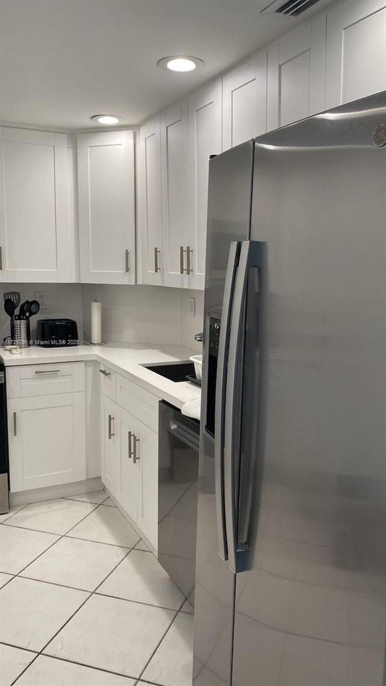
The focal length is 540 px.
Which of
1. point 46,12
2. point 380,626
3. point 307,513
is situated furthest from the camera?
point 46,12

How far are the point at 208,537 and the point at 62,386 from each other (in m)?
1.97

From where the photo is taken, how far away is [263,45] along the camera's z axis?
2068 mm

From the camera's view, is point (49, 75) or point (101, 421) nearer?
point (49, 75)

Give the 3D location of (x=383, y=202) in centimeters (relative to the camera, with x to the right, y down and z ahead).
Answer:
(31, -23, 87)

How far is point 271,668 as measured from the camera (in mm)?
1238

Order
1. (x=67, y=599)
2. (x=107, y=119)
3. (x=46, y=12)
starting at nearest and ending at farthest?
(x=46, y=12), (x=67, y=599), (x=107, y=119)

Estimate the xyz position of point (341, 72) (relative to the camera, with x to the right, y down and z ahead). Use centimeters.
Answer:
(46, -84, 166)

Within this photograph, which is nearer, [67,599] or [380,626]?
[380,626]

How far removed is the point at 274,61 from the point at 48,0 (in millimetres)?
816

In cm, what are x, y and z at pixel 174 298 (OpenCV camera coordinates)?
(-13, -31, 367)

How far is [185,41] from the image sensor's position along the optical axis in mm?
2066

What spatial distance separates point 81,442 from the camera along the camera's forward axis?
11.2 feet

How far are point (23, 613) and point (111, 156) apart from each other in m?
2.57

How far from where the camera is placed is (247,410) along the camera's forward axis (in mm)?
1253

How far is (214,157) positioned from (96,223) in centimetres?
214

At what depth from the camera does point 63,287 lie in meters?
3.88

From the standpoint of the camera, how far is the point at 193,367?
118 inches

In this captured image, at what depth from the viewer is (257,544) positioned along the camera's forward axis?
127cm

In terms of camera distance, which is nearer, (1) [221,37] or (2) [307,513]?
(2) [307,513]

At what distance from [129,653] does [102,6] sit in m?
2.32

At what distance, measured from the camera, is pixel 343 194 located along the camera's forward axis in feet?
3.13

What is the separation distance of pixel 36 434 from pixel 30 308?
0.88 m
